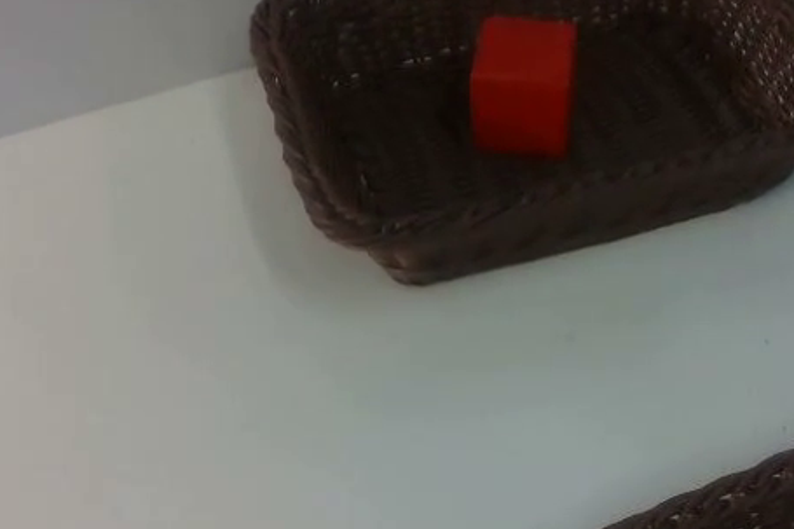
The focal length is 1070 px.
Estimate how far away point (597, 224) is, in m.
0.54
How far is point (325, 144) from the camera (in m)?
0.54
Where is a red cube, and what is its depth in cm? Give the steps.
Location: (524, 65)
Edge pixels: (516, 151), (526, 19)
Size in the image = sqrt((526 - 516)**2 + (151 - 19)**2) = 132 px
True size ~ 6.7 cm
Depth = focal length * true size / size in the image = 1070 * 6.7 / 132 = 54.3 cm
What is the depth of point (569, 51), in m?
0.55
